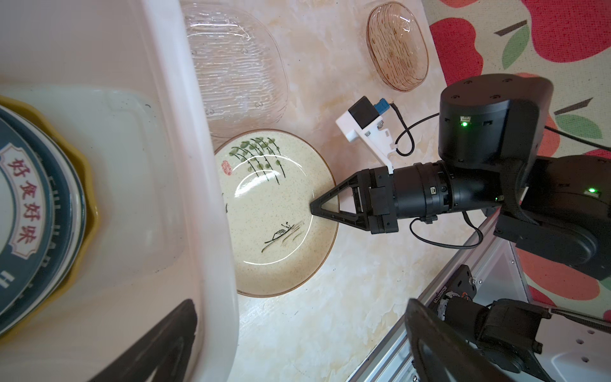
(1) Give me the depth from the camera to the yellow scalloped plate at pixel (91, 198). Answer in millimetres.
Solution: 185 millimetres
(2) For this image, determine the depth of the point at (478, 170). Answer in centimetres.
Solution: 20.8 centimetres
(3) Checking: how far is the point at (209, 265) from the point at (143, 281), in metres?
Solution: 0.197 metres
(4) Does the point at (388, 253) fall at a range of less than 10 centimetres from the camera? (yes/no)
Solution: no
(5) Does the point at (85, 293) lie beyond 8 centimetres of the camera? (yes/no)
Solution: yes
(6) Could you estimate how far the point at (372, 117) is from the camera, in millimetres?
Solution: 250 millimetres
